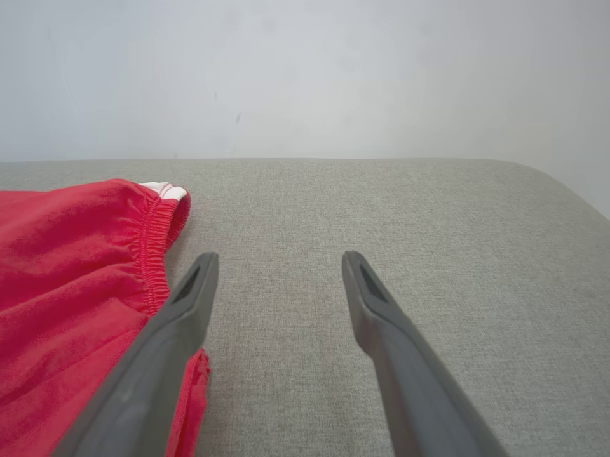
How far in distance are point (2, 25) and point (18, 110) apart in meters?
0.12

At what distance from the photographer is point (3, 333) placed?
0.12 meters

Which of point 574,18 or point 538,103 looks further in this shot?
point 538,103

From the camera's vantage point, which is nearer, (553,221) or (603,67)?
(553,221)

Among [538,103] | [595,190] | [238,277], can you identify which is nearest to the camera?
[238,277]

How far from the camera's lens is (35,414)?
0.12 metres

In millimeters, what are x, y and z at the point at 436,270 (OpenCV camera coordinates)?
(94, 31, 229)

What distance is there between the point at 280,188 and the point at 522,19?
16.39 inches

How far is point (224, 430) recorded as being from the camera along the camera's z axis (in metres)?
0.14

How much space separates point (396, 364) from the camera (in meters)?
0.07

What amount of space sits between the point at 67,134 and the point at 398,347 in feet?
2.01

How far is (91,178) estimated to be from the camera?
1.028 feet

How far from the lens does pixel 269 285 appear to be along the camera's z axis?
0.677ft

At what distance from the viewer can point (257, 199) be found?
287mm

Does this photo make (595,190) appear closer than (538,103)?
No

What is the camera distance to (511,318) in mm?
202

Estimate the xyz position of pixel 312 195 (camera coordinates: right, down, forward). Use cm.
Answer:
(0.6, -3.1, 29.8)

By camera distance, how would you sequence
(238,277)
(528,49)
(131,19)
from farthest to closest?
(528,49), (131,19), (238,277)

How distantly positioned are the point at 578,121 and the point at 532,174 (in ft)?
0.75

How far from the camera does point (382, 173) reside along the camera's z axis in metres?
0.35

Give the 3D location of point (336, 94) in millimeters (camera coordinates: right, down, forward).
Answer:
(47, -202, 471)

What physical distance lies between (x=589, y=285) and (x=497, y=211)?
0.09 meters

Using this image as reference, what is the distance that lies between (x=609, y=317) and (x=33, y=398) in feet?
1.09
